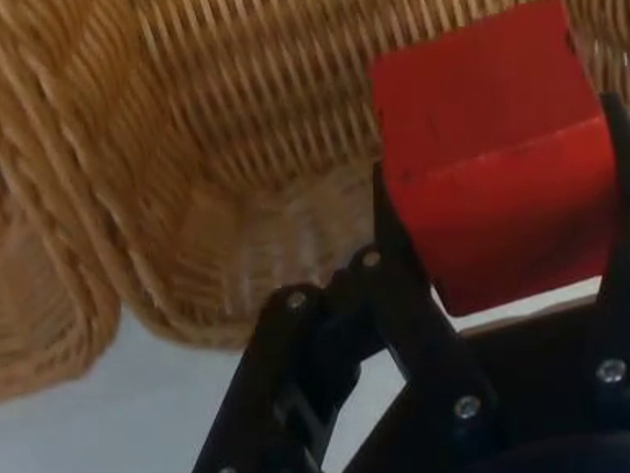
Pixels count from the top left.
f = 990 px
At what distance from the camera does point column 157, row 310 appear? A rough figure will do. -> 34 cm
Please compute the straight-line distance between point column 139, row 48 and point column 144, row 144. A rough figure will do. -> 3 cm
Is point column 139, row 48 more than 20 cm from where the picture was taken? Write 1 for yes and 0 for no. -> 1
